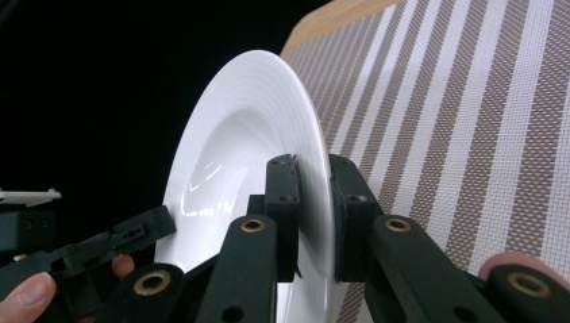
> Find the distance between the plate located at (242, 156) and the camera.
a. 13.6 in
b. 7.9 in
b. 7.9 in
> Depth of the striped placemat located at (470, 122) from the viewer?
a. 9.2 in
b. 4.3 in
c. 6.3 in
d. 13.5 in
c. 6.3 in
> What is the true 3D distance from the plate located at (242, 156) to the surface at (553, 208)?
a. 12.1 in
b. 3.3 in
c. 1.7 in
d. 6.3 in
d. 6.3 in
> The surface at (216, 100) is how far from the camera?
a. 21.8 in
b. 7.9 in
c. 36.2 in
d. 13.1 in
b. 7.9 in
